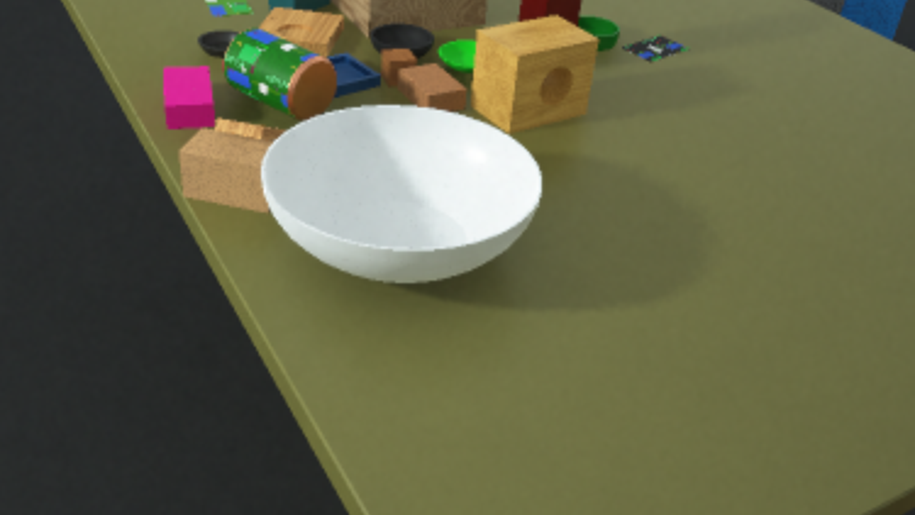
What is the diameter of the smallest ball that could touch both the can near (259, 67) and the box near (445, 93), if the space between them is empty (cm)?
9 centimeters
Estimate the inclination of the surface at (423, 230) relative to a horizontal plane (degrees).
0 degrees
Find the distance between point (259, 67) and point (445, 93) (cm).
21 centimeters
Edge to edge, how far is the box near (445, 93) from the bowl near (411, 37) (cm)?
5 centimeters
